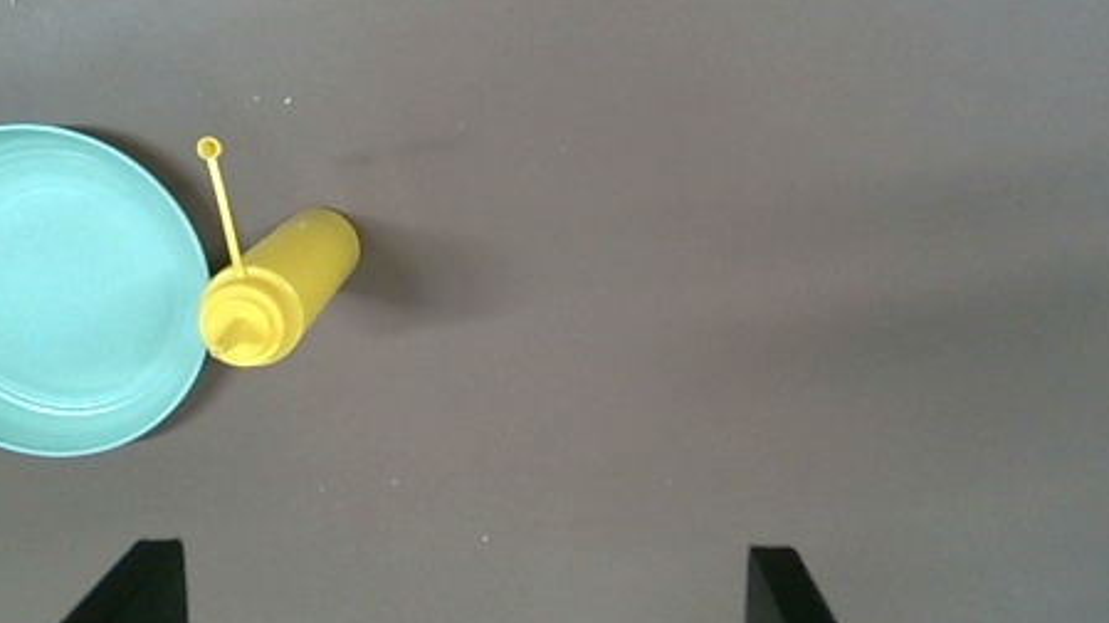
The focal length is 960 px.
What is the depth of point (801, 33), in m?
0.538
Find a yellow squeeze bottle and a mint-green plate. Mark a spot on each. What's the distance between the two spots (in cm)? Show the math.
Yellow squeeze bottle: pixel (272, 290), depth ≈ 43.0 cm
Mint-green plate: pixel (35, 265), depth ≈ 56.5 cm
Difference across the image ≈ 18.0 cm
Depth difference = 56.5 − 43.0 = 13.5 cm
Distance = √(difference across the image² + depth difference²) = √(18.0² + 13.5²) = 22.5 cm
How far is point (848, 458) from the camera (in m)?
0.587
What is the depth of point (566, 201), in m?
0.558
